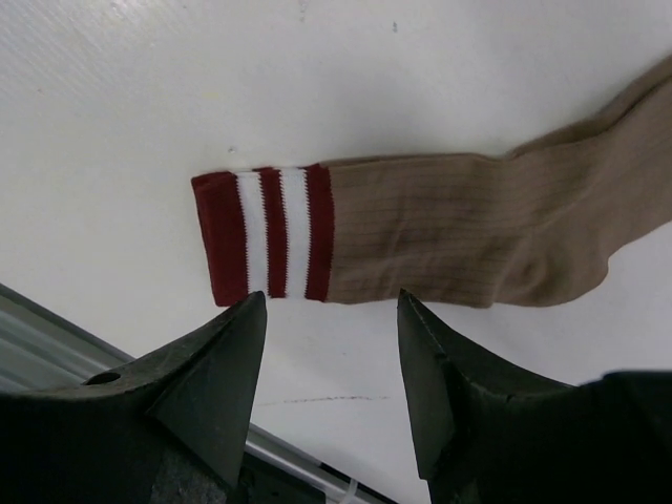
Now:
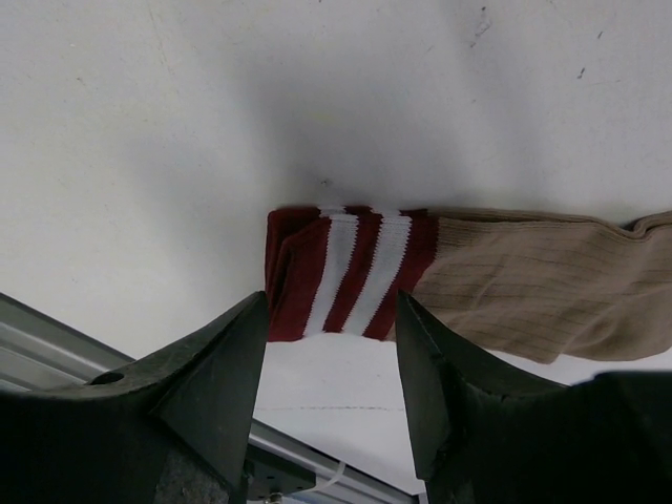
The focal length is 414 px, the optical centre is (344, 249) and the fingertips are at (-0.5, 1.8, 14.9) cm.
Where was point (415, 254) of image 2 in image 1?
[319, 204]
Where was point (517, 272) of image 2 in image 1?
[420, 214]
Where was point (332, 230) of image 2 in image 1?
[239, 185]
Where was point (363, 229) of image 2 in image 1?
[266, 182]
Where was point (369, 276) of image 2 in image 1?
[288, 231]
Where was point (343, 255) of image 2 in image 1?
[258, 211]
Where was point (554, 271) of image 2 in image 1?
[453, 208]
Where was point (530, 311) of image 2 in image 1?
[452, 256]
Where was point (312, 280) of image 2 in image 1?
[238, 240]
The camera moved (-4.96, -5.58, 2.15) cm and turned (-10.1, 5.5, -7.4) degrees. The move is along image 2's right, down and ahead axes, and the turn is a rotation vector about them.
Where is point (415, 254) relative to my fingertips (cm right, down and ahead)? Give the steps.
Match in image 1: (319, 204)
Lens distortion: small
With the camera's turn undone = (319, 204) rotated by (10.1, -5.5, 7.4) degrees = (288, 122)
Disparity in y = 122 - 254 = -132 px
Pixels from centre = 122 - 249 = -127 px
Depth = (focal length * move down - pixels from centre * move ahead) / disparity = (414 * (-5.58) - (-127) * 2.15) / (-132) = (-2310.12 - (-273.05)) / (-132) = -2037.07 / (-132) = 15.4 cm
Right of the camera = (x - centre x) * depth / focal length = (415 - 344) * 15.4 / 414 = 2.6 cm
Down from the camera = (y - centre y) * depth / focal length = (254 - 249) * 15.4 / 414 = 0.2 cm
Offset = (right, down, depth) - fingertips = (2.6, 0.2, 15.4) - (-0.5, 1.8, 14.9) = (3.1, -1.6, 0.5) cm
Between the fingers? no
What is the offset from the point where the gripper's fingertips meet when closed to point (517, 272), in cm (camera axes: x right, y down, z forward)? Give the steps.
Match in image 1: (420, 214)
Lens distortion: small
With the camera's turn undone = (420, 214) rotated by (10.1, -5.5, 7.4) degrees = (390, 148)
Disparity in x = 390 - 517 = -127 px
Pixels from centre = 390 - 344 = 46 px
Depth = (focal length * move right - pixels from centre * move ahead) / disparity = (414 * (-4.96) - 46 * 2.15) / (-127) = (-2053.44 - 98.9) / (-127) = -2152.34 / (-127) = 16.9 cm
Right of the camera = (x - centre x) * depth / focal length = (517 - 344) * 16.9 / 414 = 7.1 cm
Down from the camera = (y - centre y) * depth / focal length = (272 - 249) * 16.9 / 414 = 0.9 cm
Offset = (right, down, depth) - fingertips = (7.1, 0.9, 16.9) - (-0.5, 1.8, 14.9) = (7.6, -0.9, 2.0) cm
Between the fingers? no
